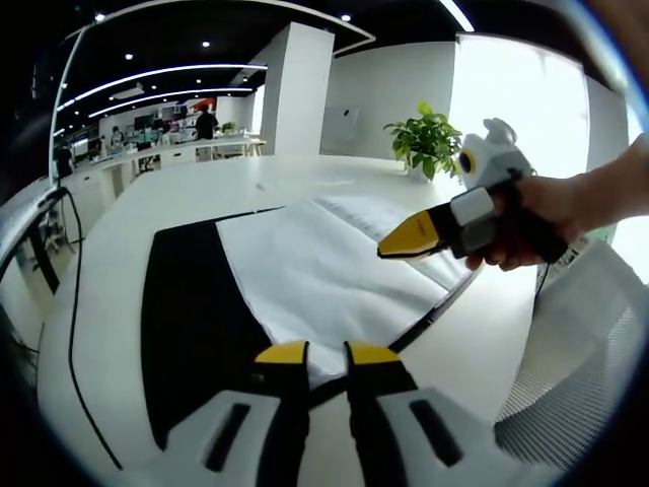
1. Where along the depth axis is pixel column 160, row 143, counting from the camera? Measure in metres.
2.29m
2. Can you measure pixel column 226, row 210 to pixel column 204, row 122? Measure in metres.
4.37m
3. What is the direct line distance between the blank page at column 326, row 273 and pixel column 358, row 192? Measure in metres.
0.37m
